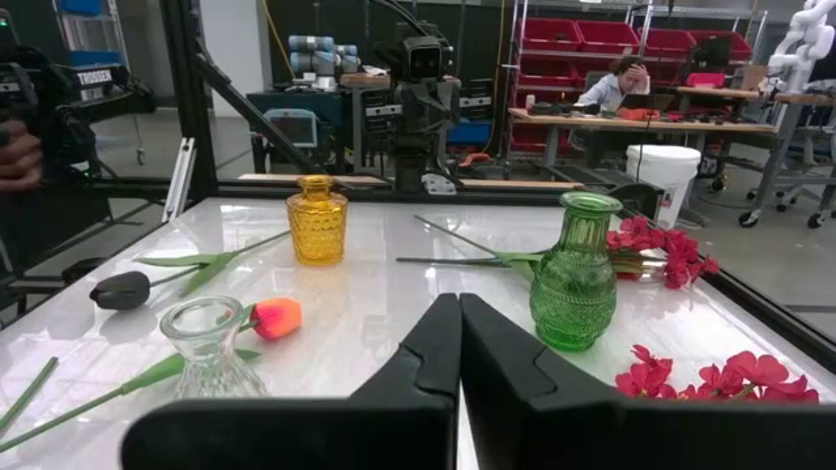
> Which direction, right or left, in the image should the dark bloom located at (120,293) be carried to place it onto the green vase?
right
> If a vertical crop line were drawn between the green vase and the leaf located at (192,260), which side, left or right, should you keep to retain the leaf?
left
